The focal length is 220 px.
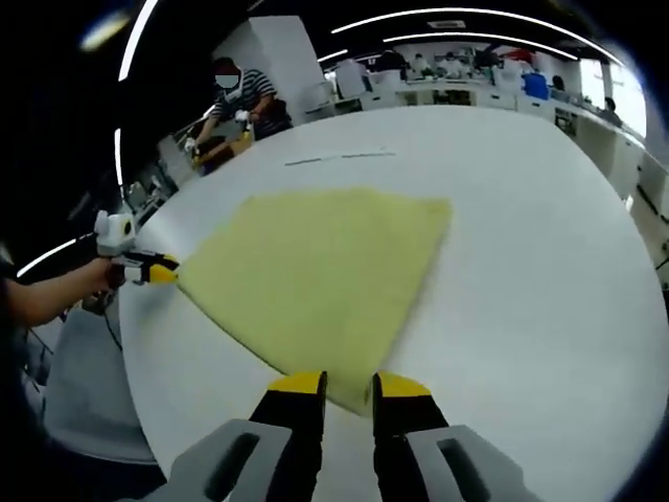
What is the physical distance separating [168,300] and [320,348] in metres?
0.273

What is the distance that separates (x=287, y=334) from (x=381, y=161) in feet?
1.028

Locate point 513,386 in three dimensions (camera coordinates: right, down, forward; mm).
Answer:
(90, 63, 81)

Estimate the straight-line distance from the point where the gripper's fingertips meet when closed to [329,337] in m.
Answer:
0.027

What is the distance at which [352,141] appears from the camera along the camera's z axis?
0.476 m

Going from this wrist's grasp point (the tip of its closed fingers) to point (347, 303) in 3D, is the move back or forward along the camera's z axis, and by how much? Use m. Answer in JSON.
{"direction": "forward", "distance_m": 0.026}

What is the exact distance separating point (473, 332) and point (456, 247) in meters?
0.080

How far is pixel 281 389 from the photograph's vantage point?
3.22 inches

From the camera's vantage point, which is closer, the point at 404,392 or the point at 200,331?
the point at 404,392

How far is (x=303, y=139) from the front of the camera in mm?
675

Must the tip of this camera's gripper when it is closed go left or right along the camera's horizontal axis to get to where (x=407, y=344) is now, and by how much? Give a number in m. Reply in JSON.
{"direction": "right", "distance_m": 0.026}

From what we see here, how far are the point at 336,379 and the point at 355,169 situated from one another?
324mm

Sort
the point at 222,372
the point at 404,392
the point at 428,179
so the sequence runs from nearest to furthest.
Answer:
the point at 404,392 < the point at 222,372 < the point at 428,179

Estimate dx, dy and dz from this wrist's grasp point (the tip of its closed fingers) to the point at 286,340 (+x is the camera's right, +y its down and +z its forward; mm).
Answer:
(-54, -3, 25)

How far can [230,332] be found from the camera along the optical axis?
0.576 feet

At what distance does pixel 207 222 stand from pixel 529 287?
552 millimetres

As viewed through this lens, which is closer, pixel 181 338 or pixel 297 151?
pixel 181 338

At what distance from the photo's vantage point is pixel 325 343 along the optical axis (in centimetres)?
13.9

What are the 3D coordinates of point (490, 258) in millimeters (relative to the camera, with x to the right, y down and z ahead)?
(114, -8, 148)

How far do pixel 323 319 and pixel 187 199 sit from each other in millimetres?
1017

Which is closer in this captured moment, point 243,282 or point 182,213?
point 243,282

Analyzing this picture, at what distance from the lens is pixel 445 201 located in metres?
0.216

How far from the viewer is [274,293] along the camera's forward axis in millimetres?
190

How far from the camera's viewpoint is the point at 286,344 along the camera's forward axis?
150 mm

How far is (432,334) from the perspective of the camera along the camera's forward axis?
0.407 feet

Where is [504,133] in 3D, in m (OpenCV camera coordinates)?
(0.356, -0.304, 0.332)

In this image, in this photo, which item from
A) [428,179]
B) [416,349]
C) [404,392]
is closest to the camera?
[404,392]
